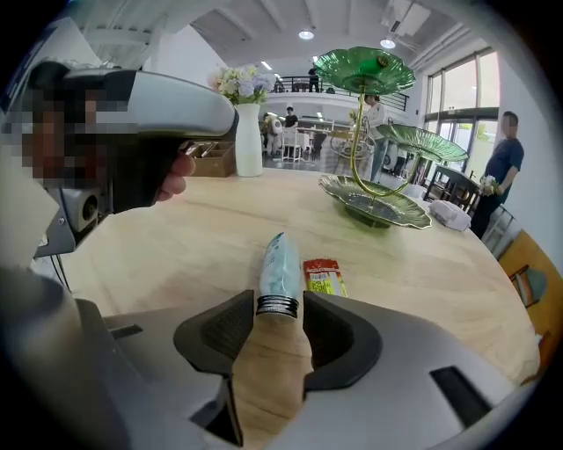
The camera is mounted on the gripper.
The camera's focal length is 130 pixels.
Can you tell me whether the pale tube near (279,259) or the spot at pixel (299,248) is closer to the camera? Tell me briefly. Answer: The pale tube near (279,259) is nearer the lens.
Work out how much farther the spot at pixel (199,272) lies from the camera than the spot at pixel (243,299) does. In mm, please. Tell me briefly. Answer: Something like 52 millimetres.
How far away from the viewer does the spot at pixel (190,302) sit, in mm? Tell me briefly. Answer: 105 millimetres, roughly.
What distance is there between the spot at pixel (171,241) and the pale tube near (279,259), in mm? Tell me briefly. Answer: 173 millimetres
The spot at pixel (243,299) and the spot at pixel (199,272): distance, in mm? Tell me briefly. Answer: Looks like 85 millimetres.
Can you estimate how far the spot at pixel (190,302) is from the spot at pixel (299,248), in mm? Tell me briefly. Answer: Best guess: 141 millimetres.
Compute the depth difference, the spot at pixel (282,180) minus the spot at pixel (171,241). In mm, please. Tell me briefly. Answer: The spot at pixel (282,180) is 251 millimetres farther back.
If I'm looking through this camera, how far away is the spot at pixel (344,243), in mm? Tell me briefly. Answer: 185 millimetres from the camera.
